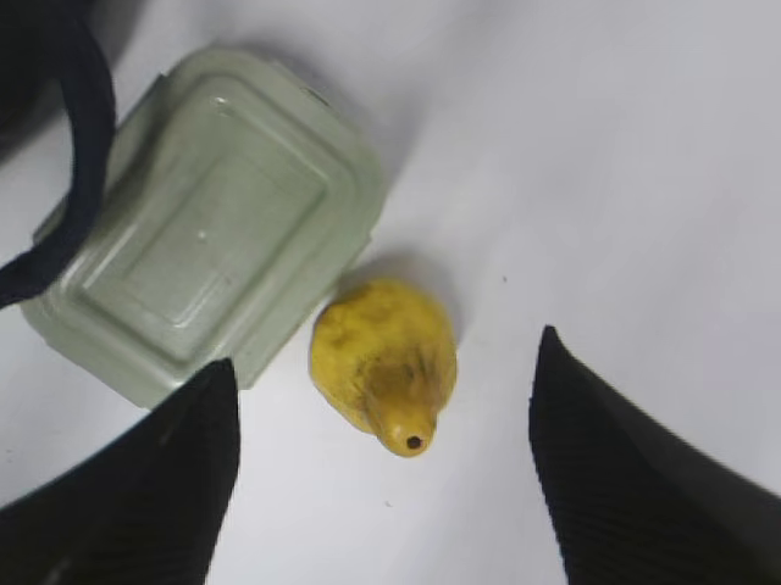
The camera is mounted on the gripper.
From the image, the width of the pear is estimated at 6.7 cm.
The camera is separated from the pear by 24.5 cm.
